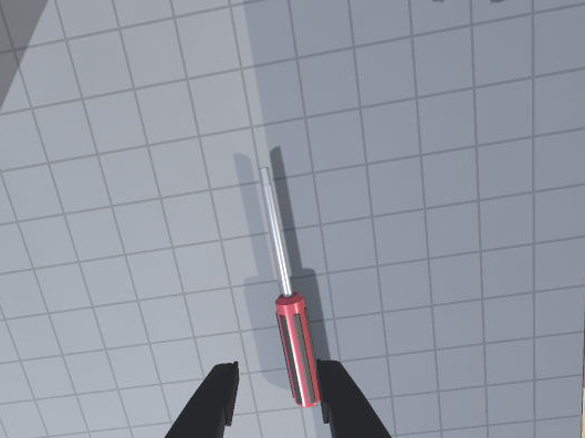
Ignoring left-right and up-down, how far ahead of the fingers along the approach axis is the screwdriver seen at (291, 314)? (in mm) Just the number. 115
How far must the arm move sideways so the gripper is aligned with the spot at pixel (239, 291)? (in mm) left: 26
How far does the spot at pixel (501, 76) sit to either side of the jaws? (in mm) right: 122
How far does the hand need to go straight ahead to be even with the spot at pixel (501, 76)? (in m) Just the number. 0.129
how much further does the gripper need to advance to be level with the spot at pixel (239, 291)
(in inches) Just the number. 5.3
